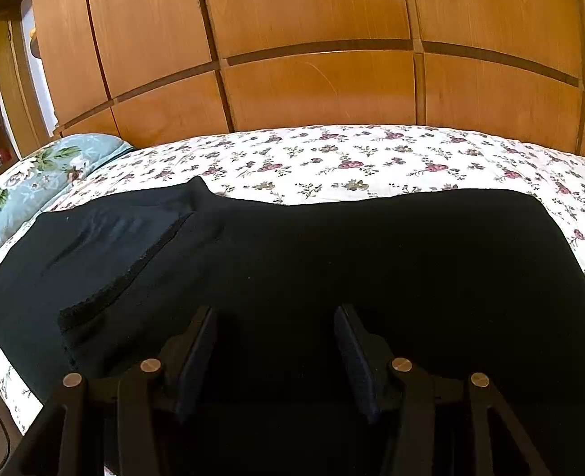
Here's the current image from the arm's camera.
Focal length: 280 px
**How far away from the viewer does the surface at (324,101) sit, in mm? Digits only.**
472

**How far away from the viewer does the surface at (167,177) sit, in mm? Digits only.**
384

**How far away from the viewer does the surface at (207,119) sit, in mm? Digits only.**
565

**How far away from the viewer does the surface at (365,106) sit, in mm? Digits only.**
453

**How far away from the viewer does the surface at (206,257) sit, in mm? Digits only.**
167

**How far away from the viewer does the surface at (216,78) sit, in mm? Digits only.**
499

